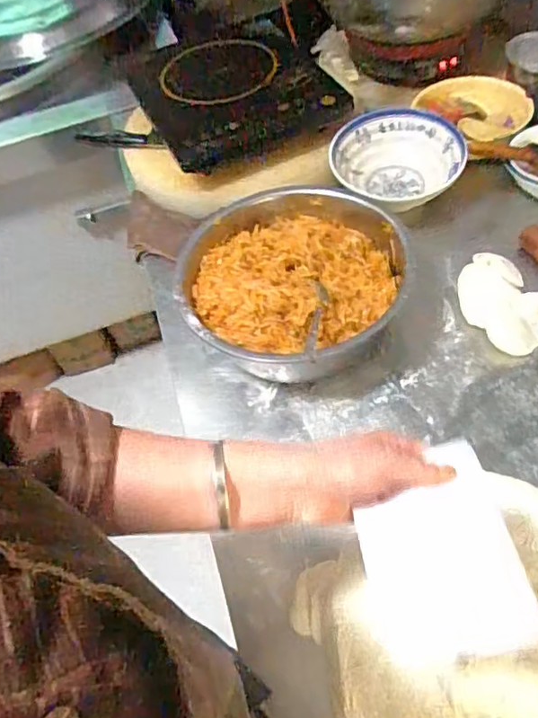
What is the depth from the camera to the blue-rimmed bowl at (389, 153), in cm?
90.3
